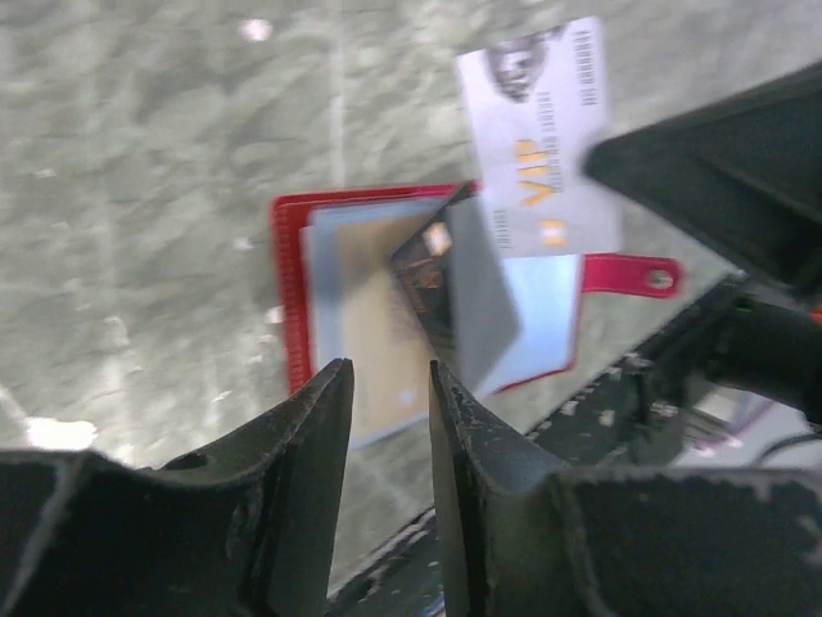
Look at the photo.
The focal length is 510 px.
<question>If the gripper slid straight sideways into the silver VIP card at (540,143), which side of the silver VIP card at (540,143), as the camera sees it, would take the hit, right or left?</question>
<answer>left</answer>
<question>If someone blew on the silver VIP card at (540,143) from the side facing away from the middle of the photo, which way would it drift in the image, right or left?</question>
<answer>left</answer>
